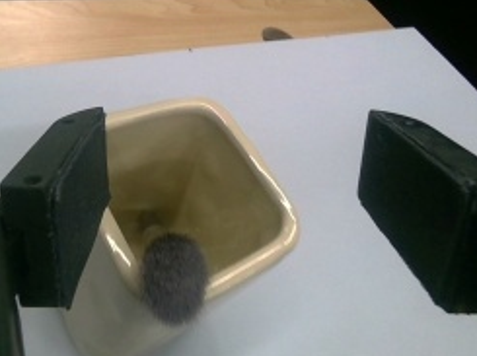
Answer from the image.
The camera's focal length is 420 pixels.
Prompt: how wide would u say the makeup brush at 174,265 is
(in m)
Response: 0.018 m

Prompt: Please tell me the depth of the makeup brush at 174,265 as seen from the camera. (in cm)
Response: 11.8 cm

